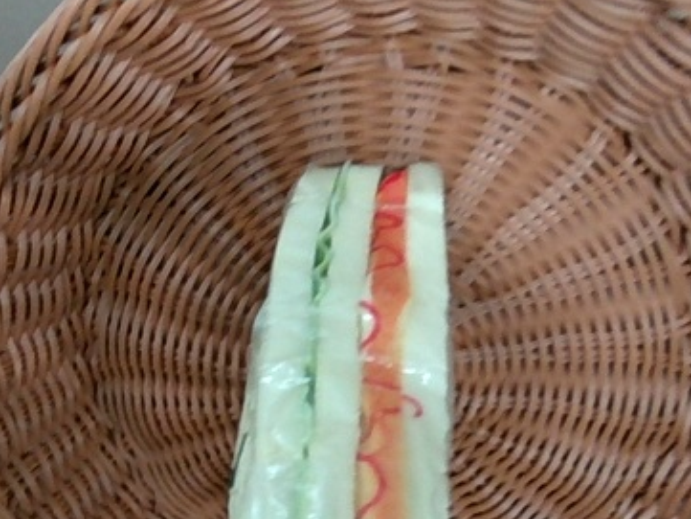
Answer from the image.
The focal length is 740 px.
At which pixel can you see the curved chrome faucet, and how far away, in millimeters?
I don't see a curved chrome faucet.
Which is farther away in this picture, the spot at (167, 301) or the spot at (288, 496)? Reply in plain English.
The spot at (167, 301) is deeper.
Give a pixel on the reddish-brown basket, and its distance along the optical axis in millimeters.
(617, 144), 253 mm
